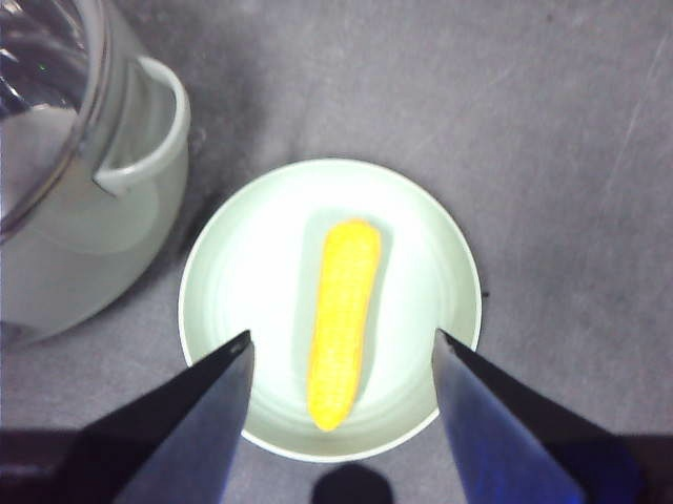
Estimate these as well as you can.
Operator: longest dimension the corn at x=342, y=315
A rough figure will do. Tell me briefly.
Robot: 136 millimeters end to end.
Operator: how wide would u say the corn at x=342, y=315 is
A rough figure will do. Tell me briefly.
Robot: I'd estimate 34 millimeters.
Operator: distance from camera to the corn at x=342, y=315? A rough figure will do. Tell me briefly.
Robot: Maybe 299 millimeters.
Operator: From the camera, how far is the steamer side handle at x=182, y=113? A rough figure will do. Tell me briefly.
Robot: Maybe 245 millimeters.
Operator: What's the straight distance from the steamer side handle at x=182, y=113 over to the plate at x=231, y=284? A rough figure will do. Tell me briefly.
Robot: approx 134 millimeters
